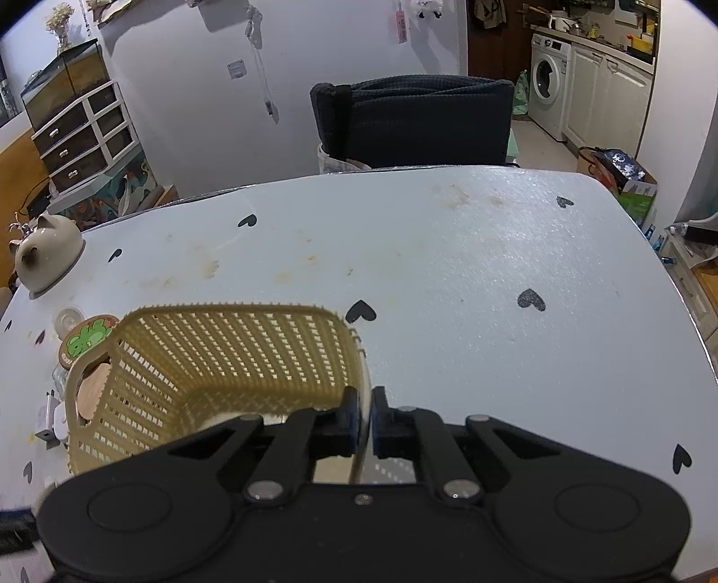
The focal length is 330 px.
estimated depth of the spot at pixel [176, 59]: 709mm
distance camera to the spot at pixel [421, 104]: 498mm
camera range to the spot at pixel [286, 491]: 54mm
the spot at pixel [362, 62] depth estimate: 776mm
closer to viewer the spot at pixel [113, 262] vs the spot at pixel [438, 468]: The spot at pixel [438, 468]
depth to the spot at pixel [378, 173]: 447mm
